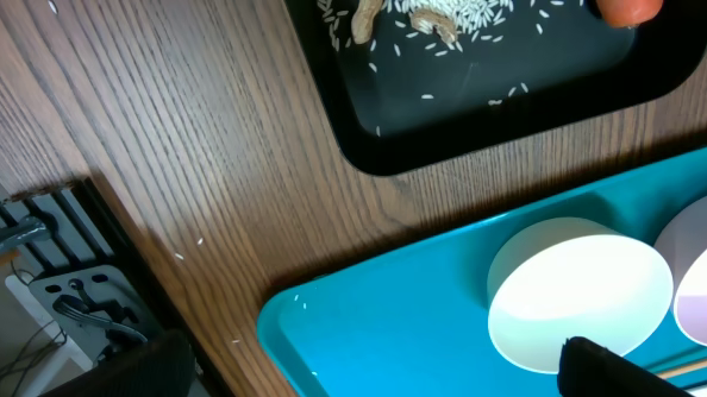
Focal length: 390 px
Prompt: Forward gap along the approach axis between gripper tips and the teal tray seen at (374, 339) in cm? Roughly is fine.
Response: 18 cm

